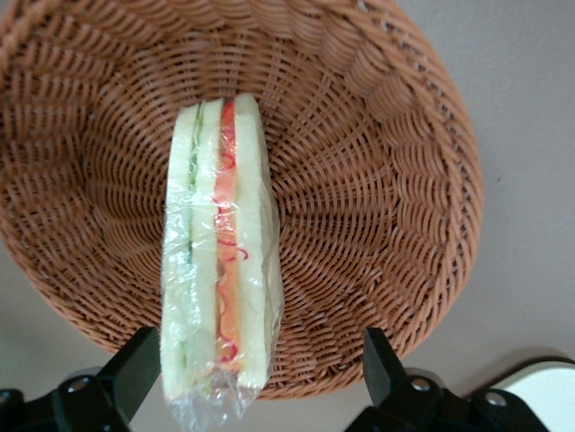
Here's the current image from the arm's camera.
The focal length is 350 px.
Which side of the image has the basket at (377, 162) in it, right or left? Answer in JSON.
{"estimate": "right"}

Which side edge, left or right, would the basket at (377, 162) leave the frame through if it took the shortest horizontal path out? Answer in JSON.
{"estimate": "right"}

